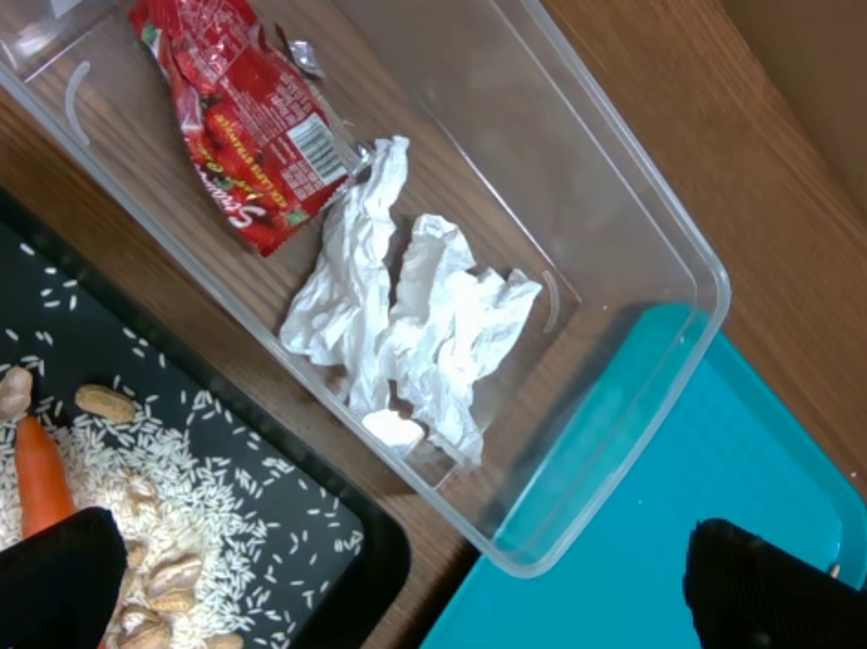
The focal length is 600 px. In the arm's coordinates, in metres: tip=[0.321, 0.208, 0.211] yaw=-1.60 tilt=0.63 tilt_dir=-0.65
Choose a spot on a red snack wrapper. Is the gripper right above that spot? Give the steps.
Red snack wrapper: at (251, 112)
Where the gripper would land: (231, 415)
Offset right in the image ≈ 0.002 m
Offset up in the image ≈ 0.144 m
Image right, in the arm's axes = (cos(yaw), sin(yaw)) = (cos(-1.60), sin(-1.60)) = (-0.029, -1.000)
Image up, in the arm's axes = (-sin(yaw), cos(yaw)) = (1.000, -0.029)
Move = offset right * image right + offset up * image up = 0.002 * (-0.029, -1.000) + 0.144 * (1.000, -0.029) = (0.144, -0.006) m
Goal = tip + move = (0.321, 0.208) + (0.144, -0.006) = (0.465, 0.202) m
Distance to move = sqrt(0.144^2 + (-0.006)^2) = 0.144 m
Lined up (within 0.02 m)? 0.144 >= 0.02, so no
